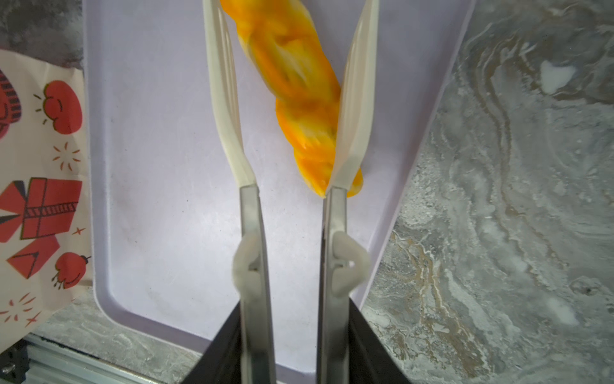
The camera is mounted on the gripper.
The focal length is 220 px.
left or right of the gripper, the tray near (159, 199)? left
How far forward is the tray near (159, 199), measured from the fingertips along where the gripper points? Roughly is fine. ~12 centimeters
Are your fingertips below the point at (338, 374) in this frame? no
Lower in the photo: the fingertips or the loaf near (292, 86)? the fingertips
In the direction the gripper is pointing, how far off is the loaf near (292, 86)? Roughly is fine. ~9 centimeters
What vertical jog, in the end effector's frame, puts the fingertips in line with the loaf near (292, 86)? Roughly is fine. up 8 centimeters
